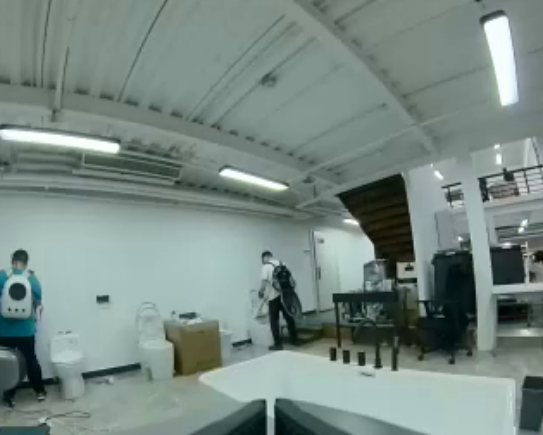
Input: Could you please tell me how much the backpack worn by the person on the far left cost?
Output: I can't tell its price.
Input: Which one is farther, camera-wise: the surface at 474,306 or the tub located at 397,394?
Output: The surface at 474,306.
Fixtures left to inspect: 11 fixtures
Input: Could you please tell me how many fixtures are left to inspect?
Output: There are 11 fixtures left to inspect.
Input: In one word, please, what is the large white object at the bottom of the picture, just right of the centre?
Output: Bathtub
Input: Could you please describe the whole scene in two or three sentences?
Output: This is a large indoor space with white walls, a white beamed ceiling and long bright lights. Two people wearing backpacks stand near the wall, where there are toilets and a cardboard box, and a white bathtub is in the foreground. On the right are a dark table, an office chair and an upper level with a railing.
